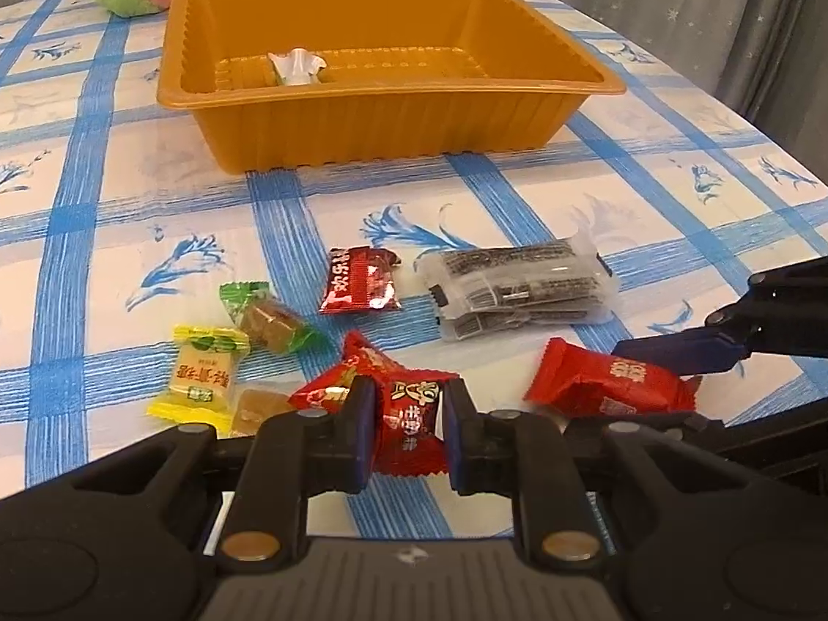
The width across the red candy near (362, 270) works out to 0.028m.
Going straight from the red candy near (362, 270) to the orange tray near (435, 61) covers 0.270m.
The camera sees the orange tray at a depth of 0.439m.
